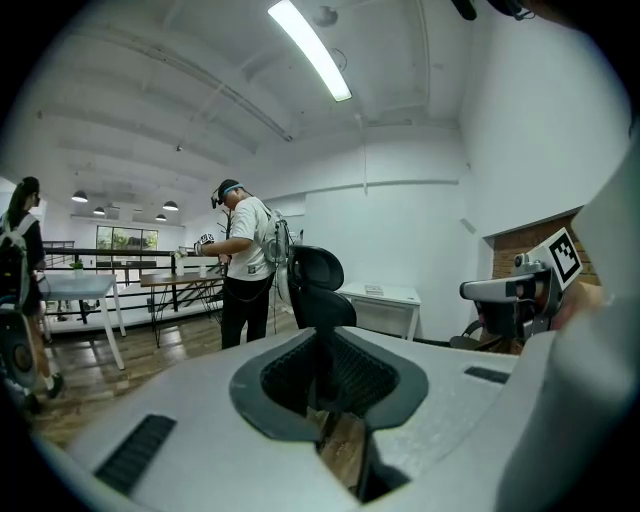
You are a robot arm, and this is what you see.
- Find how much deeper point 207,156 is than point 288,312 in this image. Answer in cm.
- 39 centimeters
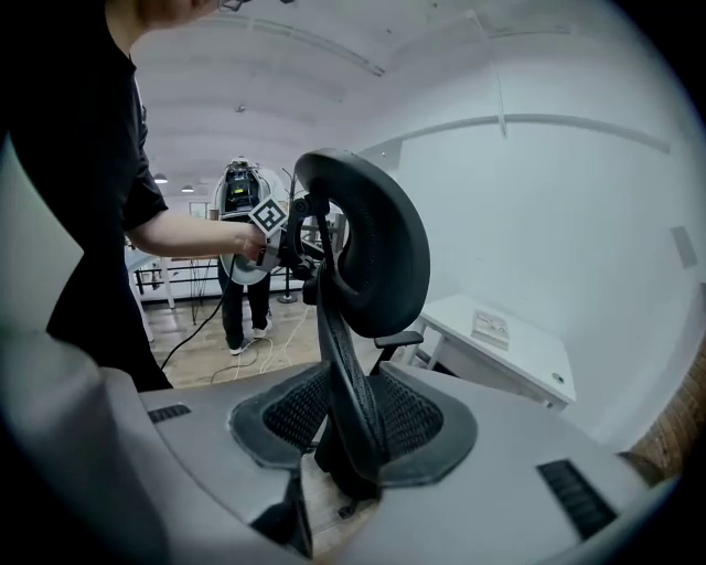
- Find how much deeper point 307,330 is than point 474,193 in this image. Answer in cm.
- 78 centimeters
